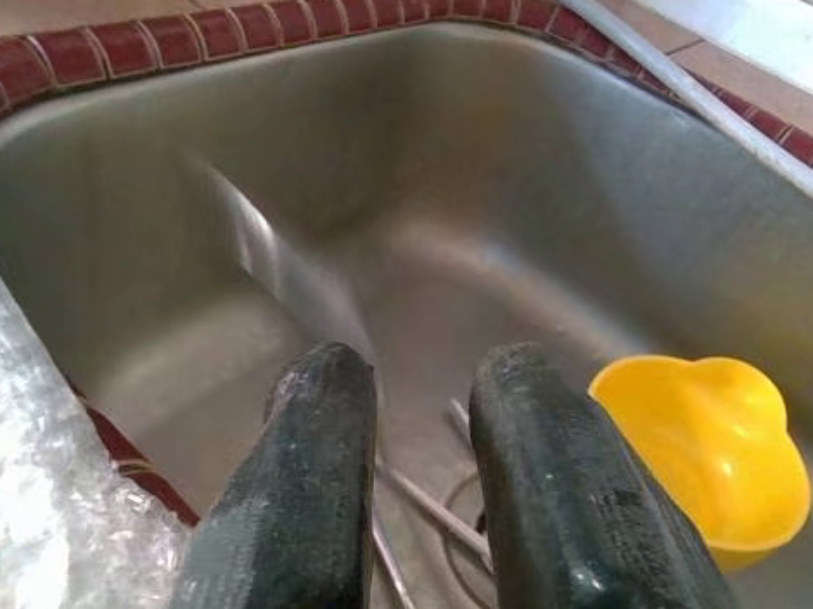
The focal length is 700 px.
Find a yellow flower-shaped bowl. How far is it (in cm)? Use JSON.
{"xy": [704, 421], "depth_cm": 33.5}
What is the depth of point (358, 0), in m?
0.312
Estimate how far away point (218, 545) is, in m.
0.066
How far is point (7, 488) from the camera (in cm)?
8.3
